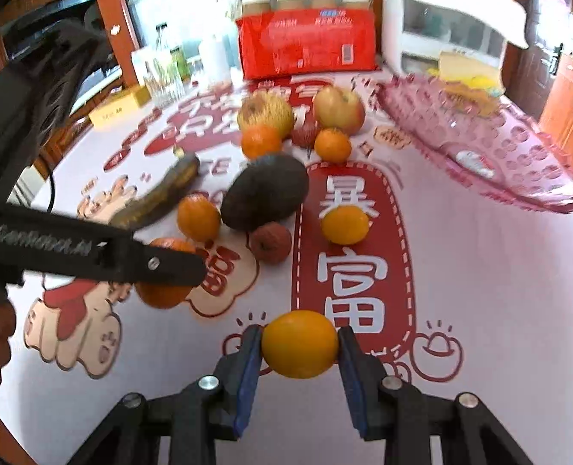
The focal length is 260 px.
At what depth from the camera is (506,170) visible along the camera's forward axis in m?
0.251

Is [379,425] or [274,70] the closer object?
[379,425]

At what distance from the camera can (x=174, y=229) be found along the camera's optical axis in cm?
24.9

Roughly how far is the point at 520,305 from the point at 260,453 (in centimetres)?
24.0

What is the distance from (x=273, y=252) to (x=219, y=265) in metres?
0.053

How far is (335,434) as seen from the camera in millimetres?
125

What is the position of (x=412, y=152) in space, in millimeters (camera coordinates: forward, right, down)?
(286, 152, -102)

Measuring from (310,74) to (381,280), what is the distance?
19.19 inches

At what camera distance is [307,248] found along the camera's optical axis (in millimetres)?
215

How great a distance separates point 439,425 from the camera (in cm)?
5.4

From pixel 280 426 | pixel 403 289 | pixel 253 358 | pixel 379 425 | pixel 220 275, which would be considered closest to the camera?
pixel 379 425

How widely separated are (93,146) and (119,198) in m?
0.321

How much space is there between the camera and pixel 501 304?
15.9cm

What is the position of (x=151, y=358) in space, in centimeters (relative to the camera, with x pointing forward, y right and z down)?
(16.9, -10.9, 9.6)

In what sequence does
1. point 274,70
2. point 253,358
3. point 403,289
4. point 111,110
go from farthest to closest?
point 111,110 → point 274,70 → point 403,289 → point 253,358

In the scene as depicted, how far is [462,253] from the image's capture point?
19.4cm

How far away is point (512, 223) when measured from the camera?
0.207 metres

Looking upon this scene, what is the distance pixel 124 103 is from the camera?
1.717 feet

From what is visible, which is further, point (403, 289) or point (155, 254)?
point (403, 289)

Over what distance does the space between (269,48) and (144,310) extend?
0.506 meters

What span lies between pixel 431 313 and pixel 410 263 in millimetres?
45

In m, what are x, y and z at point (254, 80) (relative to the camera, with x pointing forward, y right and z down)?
(0.500, -0.071, -0.333)

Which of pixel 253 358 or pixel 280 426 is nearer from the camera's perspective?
pixel 253 358
